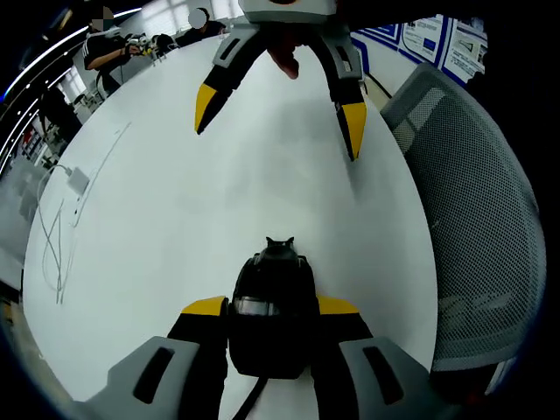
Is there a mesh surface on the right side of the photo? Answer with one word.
Yes
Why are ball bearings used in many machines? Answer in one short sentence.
They reduce friction between moving parts so that they turn smoothly.
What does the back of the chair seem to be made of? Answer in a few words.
Grey mesh fabric
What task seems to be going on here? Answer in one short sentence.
A gripper is holding or reaching for a dark object on a white table.
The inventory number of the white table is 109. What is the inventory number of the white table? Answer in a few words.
109
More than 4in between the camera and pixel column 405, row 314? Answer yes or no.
Yes
